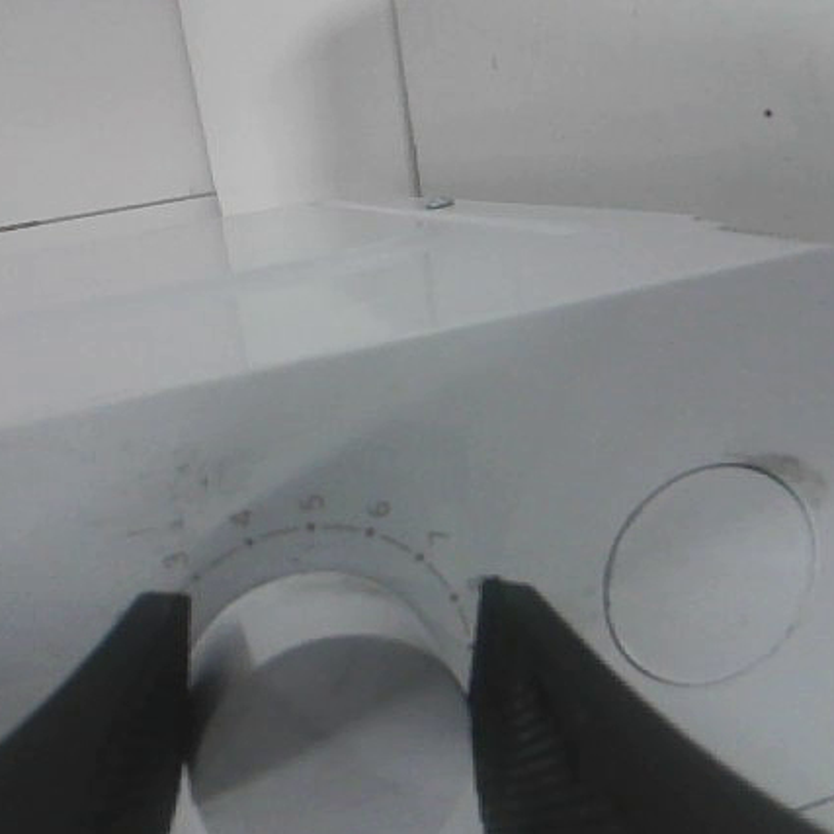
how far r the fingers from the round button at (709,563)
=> 64 mm
